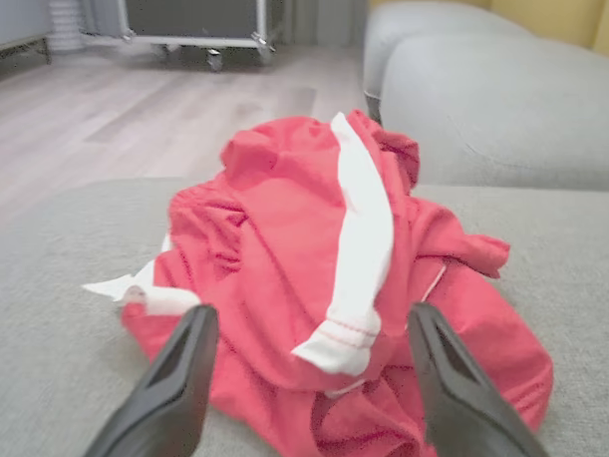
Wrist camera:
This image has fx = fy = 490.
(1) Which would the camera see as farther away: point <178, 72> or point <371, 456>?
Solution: Between point <178, 72> and point <371, 456>, the object deeper in the scene is point <178, 72>.
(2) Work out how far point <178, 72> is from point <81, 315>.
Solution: Point <178, 72> and point <81, 315> sit about 2.48 m from each other.
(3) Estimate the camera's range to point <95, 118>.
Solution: Point <95, 118> sits 1.84 m from the camera.
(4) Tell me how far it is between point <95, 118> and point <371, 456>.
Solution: distance from point <95, 118> to point <371, 456> is roughly 1.92 m
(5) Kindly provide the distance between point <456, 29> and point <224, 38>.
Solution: Straight-line distance, point <456, 29> to point <224, 38>: 1.22 m.
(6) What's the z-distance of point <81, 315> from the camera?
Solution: Measured from the camera, point <81, 315> is 0.26 m away.
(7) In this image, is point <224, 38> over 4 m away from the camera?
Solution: No.
